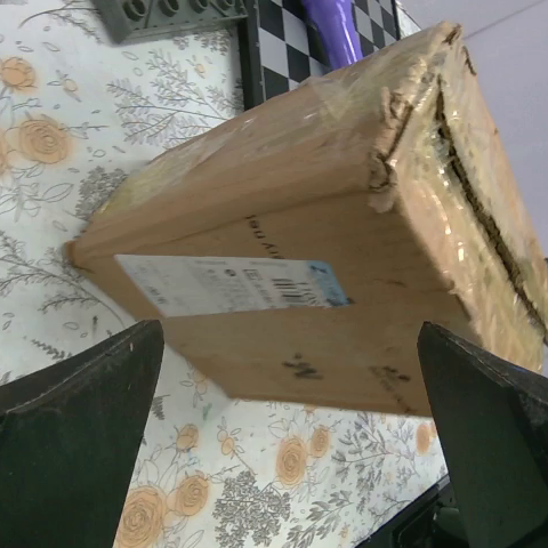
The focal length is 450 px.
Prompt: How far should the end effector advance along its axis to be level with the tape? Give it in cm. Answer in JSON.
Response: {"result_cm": 4.0}

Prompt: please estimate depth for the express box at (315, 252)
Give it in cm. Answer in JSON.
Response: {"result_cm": 16.7}

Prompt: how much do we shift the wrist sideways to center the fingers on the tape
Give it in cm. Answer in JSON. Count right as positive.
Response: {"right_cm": 5.7}

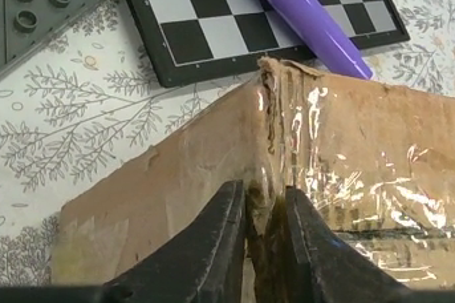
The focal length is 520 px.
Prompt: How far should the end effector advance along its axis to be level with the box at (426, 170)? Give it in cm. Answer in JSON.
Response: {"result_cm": 2.8}

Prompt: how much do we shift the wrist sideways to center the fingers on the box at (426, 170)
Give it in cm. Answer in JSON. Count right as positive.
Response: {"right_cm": 5.7}

